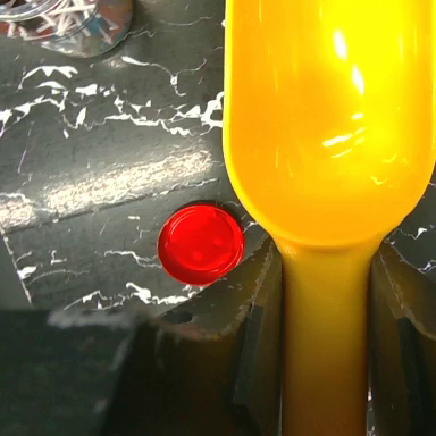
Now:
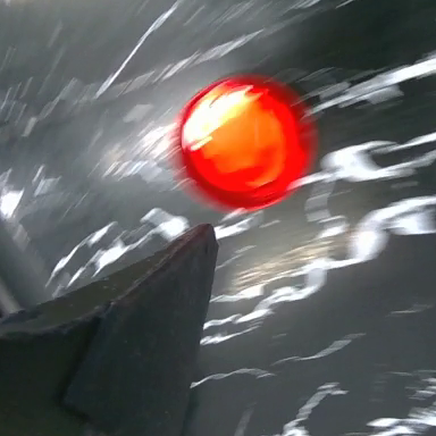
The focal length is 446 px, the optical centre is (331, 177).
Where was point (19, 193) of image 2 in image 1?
[34, 268]
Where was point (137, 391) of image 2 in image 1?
on the gripper
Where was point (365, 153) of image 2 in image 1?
hidden
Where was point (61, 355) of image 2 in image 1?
on the gripper
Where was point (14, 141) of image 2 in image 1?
[39, 232]
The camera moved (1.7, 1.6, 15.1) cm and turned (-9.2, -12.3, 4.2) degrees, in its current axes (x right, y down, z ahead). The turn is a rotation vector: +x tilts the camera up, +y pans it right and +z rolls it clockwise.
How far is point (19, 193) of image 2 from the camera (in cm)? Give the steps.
Same point in image 1: (34, 268)
Lens distortion: too large to triangulate
Depth: about 22.7 cm
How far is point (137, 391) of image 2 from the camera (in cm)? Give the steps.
Same point in image 1: it moves with the camera, so can't triangulate
Depth: about 9.0 cm
